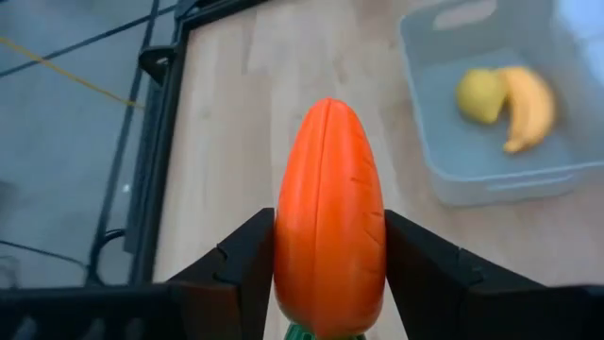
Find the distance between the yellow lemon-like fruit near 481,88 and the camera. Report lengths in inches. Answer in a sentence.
The yellow lemon-like fruit near 481,88 sits 11.5 in from the camera.

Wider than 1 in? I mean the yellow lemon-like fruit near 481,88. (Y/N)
Y

